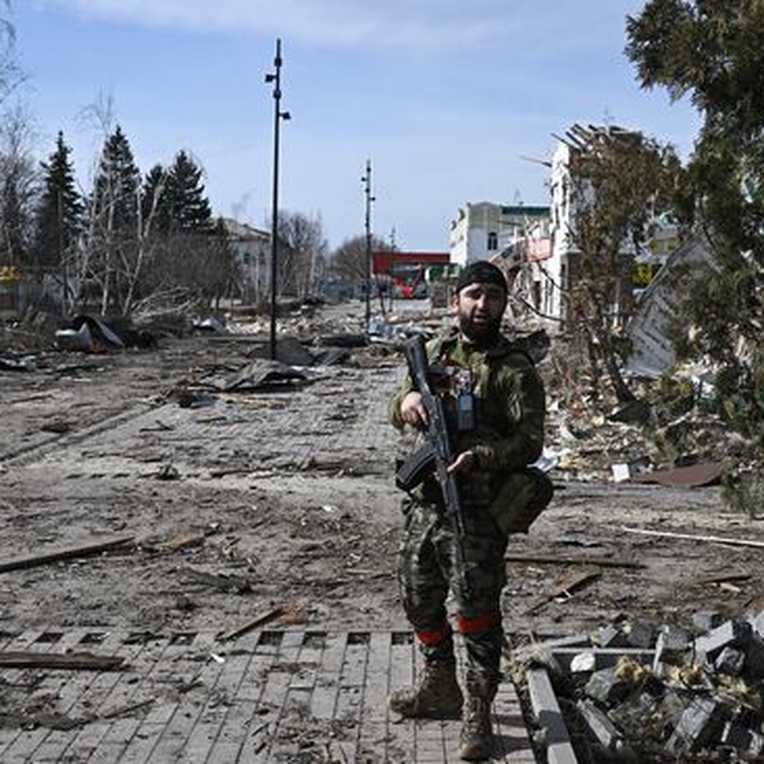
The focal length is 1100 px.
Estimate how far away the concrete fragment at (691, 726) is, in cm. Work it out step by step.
Opposite edges: (709, 698), (676, 755)
Physical size ≈ 29.4 cm
Size in the image = √((709 - 676)² + (755 - 698)²) = 66 px
Distance from the camera = focal length · physical size / size in the image = 1100 · 29.4 / 66 = 490.0 cm
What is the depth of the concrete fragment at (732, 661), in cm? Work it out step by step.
Opposite edges: (714, 661), (745, 661)
Physical size ≈ 15.3 cm
Size in the image = 745 - 714 = 31 px
Distance from the camera = focal length · physical size / size in the image = 1100 · 15.3 / 31 = 542.9 cm
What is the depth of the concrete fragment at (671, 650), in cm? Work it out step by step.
Opposite edges: (663, 625), (663, 675)
Physical size ≈ 24.8 cm
Size in the image = 675 - 625 = 50 px
Distance from the camera = focal length · physical size / size in the image = 1100 · 24.8 / 50 = 545.6 cm
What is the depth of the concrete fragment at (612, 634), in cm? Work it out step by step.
Opposite edges: (594, 638), (625, 638)
Physical size ≈ 16.3 cm
Size in the image = 625 - 594 = 31 px
Distance from the camera = focal length · physical size / size in the image = 1100 · 16.3 / 31 = 578.4 cm
